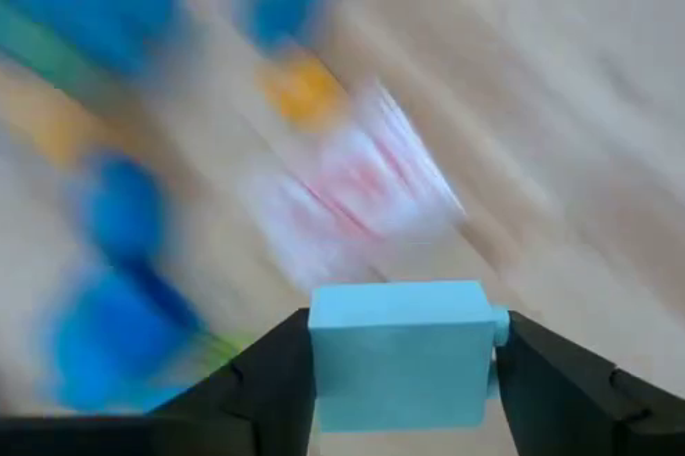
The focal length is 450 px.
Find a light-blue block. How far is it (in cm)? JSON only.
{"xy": [406, 334], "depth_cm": 9.4}
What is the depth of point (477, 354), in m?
0.097
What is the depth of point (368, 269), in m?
0.240
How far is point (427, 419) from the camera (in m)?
0.106
